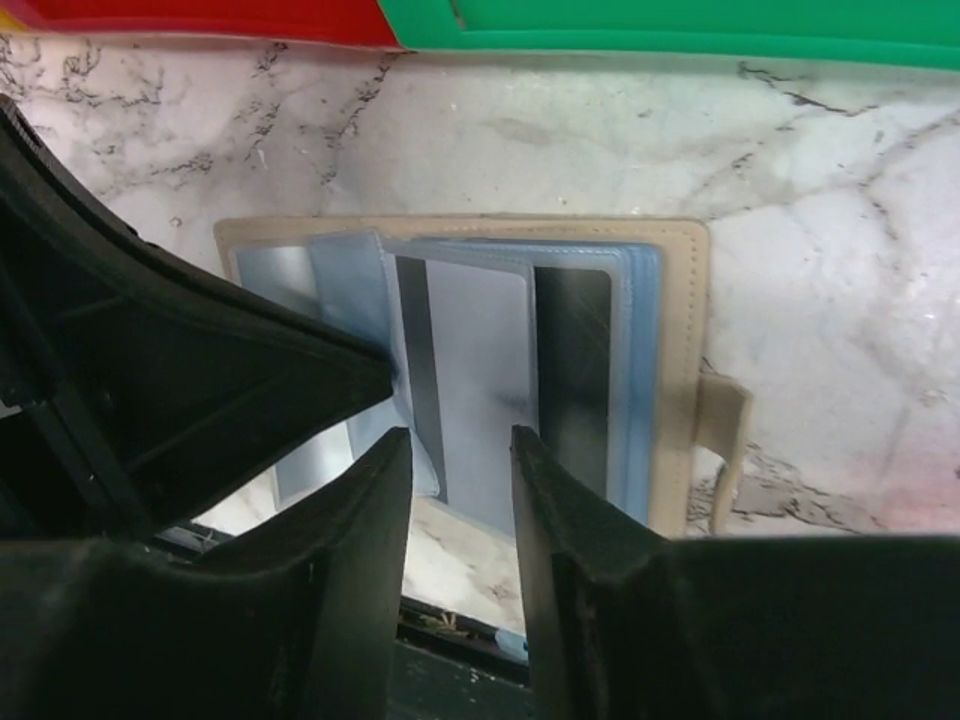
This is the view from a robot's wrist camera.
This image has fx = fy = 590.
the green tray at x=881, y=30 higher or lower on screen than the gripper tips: Higher
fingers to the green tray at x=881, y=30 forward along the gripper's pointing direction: 1.8 cm
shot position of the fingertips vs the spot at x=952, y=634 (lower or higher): Higher
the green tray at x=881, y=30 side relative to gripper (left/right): Right
